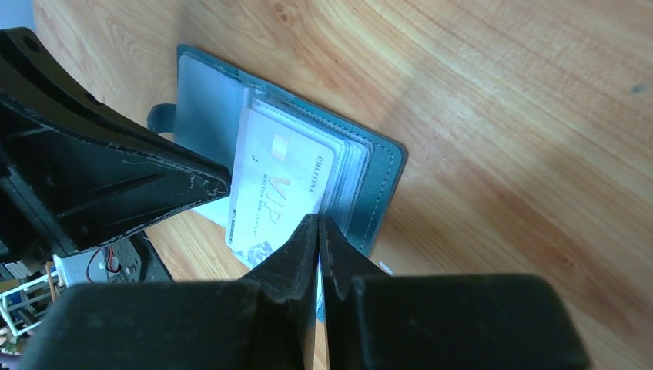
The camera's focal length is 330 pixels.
Q1. Can you say whether moving the gripper left would take it away from the white VIP credit card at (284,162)? Yes or no?
A1. No.

Q2. To line up with the card holder at (219,89), should the gripper slide right or left?
A2. left

Q3. With respect to the white VIP credit card, does the card holder at (219,89) appear down or up in the frame?
A3. up

